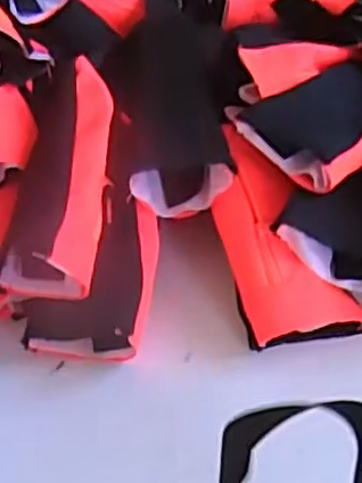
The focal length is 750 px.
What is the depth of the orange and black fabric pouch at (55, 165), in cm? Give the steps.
Edges: (87, 58), (33, 298)
True size ≈ 21.0 cm
Size in the image = √((87 − 33)² + (298 − 58)²) = 246 px
Depth = focal length × true size ÷ size in the image = 750 × 21.0 ÷ 246 = 64.0 cm
